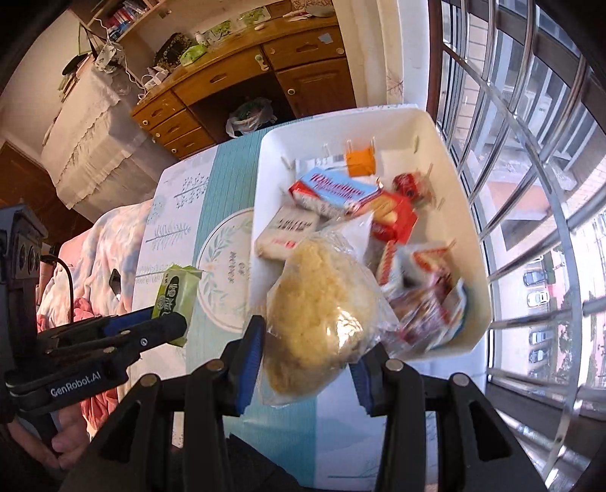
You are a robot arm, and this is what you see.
In this image, the depth of the pale yellow cake at (322, 303) is roughly 8.9 cm.
Along the optical axis, the table at (212, 182) is offset behind the white bin at (428, 125) by 19.3 cm.
Of the point at (333, 66) and the small orange packet at (362, 162), the one with the larger depth is the point at (333, 66).
From the lens, the point at (430, 406) is about 6.2 cm away.
The distance from the camera to the point at (275, 295) is 11.4 cm.
Behind the point at (482, 236), at a greater camera distance, sits the point at (314, 69), by 25.2 cm.
